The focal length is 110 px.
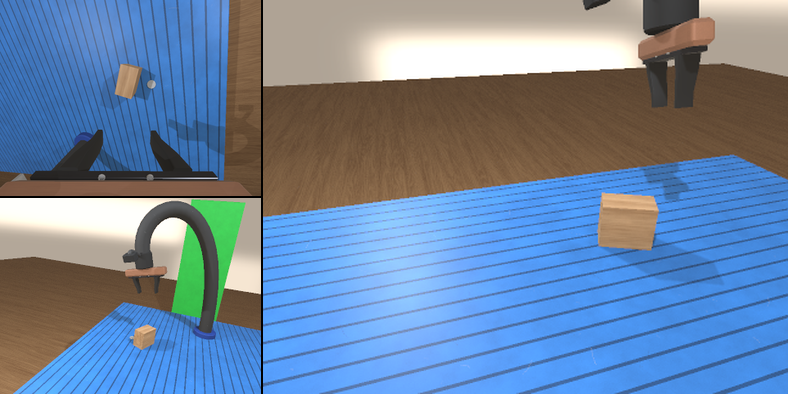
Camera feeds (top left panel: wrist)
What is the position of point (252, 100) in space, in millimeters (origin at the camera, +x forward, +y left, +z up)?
(767, -869, -20)

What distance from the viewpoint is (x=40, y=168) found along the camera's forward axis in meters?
0.537

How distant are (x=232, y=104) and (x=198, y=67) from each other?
82.2 cm

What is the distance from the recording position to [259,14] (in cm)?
63.0

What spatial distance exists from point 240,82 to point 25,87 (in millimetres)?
1201

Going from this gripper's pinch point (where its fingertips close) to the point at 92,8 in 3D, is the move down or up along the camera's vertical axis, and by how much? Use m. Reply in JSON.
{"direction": "up", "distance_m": 0.270}

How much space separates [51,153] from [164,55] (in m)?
0.592

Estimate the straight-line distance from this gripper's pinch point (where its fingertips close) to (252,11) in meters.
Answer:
1.032

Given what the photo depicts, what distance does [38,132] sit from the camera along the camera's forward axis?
1.492ft

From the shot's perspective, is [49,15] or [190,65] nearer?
[190,65]

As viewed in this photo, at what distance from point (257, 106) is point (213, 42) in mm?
925

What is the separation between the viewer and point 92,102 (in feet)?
1.141

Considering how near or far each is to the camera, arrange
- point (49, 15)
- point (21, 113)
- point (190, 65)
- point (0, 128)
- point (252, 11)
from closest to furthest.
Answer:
point (190, 65) < point (49, 15) < point (21, 113) < point (0, 128) < point (252, 11)

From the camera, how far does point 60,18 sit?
0.288m

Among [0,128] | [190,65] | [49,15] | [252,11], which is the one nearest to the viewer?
[190,65]

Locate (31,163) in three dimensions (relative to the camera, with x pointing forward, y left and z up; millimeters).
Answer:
(542, 496, -328)

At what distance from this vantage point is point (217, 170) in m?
0.320

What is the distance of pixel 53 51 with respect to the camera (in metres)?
0.324

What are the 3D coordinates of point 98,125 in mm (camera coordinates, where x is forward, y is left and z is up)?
(371, 109, -95)

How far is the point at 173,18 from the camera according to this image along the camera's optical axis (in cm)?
23.4

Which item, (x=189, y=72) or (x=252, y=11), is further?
(x=252, y=11)

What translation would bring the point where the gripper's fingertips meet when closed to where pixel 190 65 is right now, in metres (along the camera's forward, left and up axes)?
(0.114, -0.145, 0.125)

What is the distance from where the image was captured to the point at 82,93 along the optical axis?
1.133 ft

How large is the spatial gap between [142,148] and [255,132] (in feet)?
3.380

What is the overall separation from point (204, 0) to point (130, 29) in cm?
15.5

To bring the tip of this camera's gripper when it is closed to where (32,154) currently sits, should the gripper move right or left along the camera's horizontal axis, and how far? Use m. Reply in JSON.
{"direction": "left", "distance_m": 0.462}
